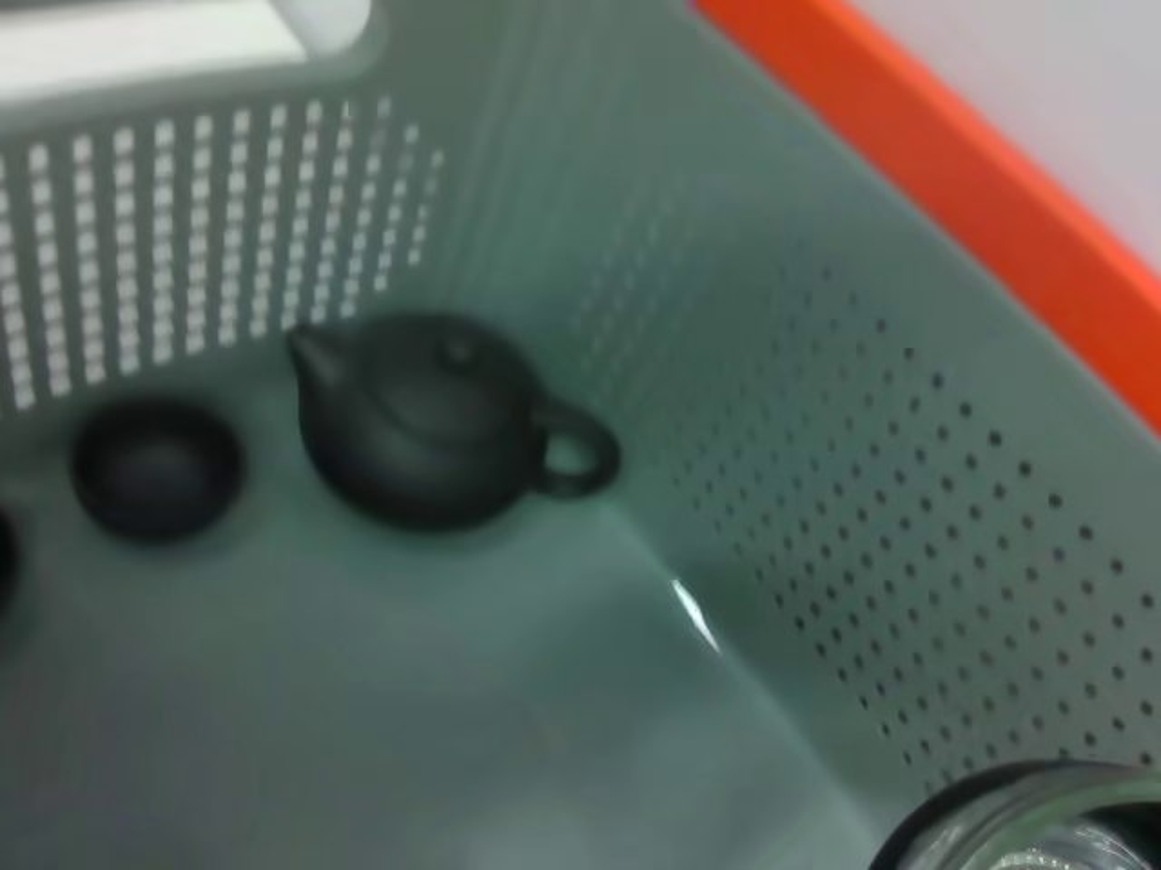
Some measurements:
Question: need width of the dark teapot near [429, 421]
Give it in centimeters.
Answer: 8.7 cm.

